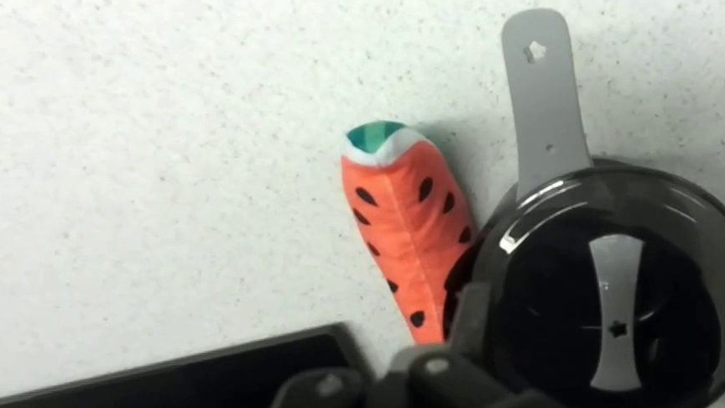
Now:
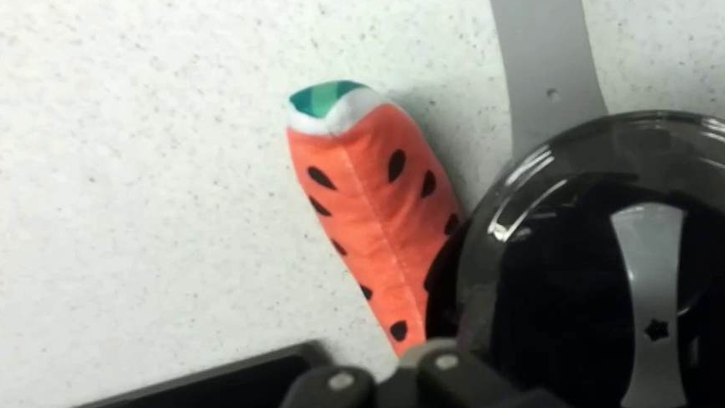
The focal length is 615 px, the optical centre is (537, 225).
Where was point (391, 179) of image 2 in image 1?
[421, 199]
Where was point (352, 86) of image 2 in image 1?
[397, 127]
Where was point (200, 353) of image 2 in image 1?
[242, 329]
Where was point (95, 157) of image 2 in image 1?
[167, 160]
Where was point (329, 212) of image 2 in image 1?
[369, 222]
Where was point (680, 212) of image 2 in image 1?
[640, 242]
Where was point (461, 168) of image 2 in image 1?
[474, 187]
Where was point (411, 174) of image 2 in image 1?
[436, 195]
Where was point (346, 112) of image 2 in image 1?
[391, 148]
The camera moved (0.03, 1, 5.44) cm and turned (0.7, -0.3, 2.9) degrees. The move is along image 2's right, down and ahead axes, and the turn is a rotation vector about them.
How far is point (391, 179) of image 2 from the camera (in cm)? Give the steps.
Same point in image 1: (421, 199)
Lens distortion: small
With the camera's turn undone = (421, 199) rotated by (-0.7, 0.3, -2.9) degrees = (423, 212)
Disparity in y = 212 - 179 = 33 px
Pixels from centre = 212 - 225 = -13 px
Depth = (focal length · move down - pixels from centre · move ahead) / disparity = (615 · 1 - (-13) · 5.44) / 33 = (615 - (-70.72)) / 33 = 685.72 / 33 = 20.8 cm
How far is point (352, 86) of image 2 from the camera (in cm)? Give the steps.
Same point in image 1: (397, 127)
Lens distortion: small
With the camera's turn undone = (397, 127) rotated by (-0.7, 0.3, -2.9) degrees = (396, 142)
Disparity in y = 142 - 86 = 56 px
Pixels from centre = 142 - 225 = -83 px
Depth = (focal length · move down - pixels from centre · move ahead) / disparity = (615 · 1 - (-83) · 5.44) / 56 = (615 - (-451.52)) / 56 = 1066.52 / 56 = 19.0 cm
